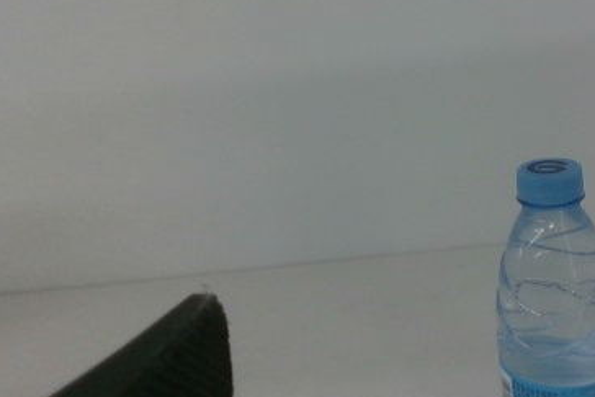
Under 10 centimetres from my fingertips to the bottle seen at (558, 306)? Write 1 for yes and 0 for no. 0
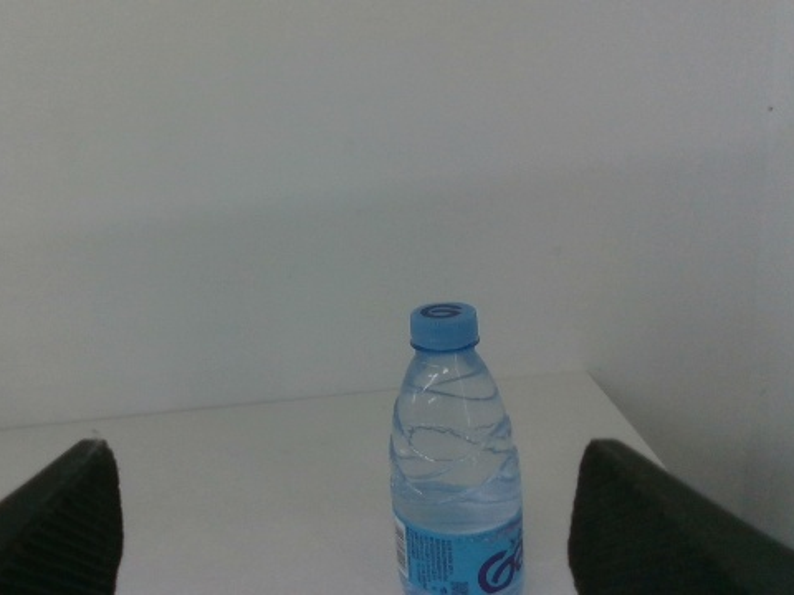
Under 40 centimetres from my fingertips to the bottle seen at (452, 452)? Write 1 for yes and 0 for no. 1
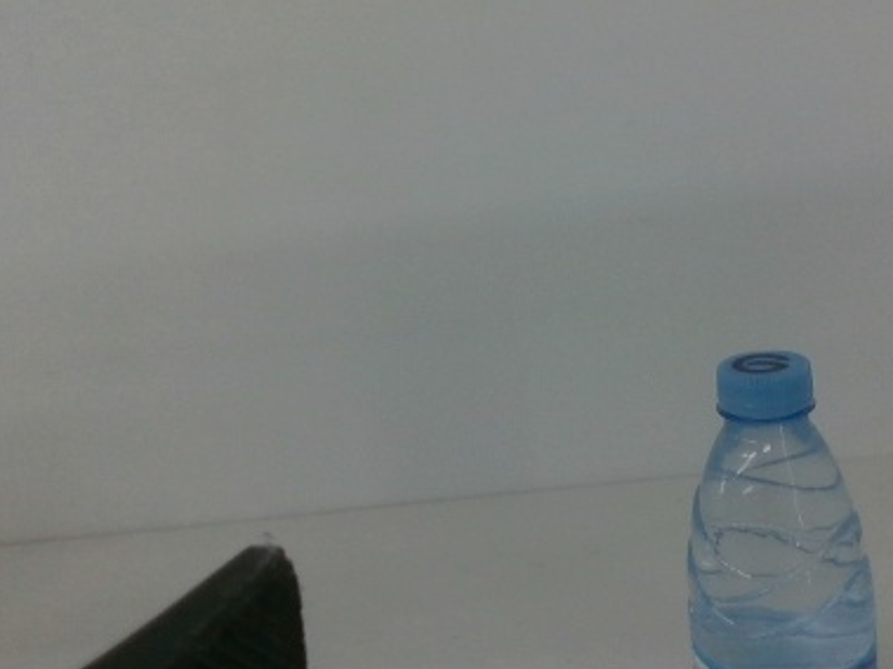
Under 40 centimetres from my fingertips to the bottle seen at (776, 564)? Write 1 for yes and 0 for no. 1
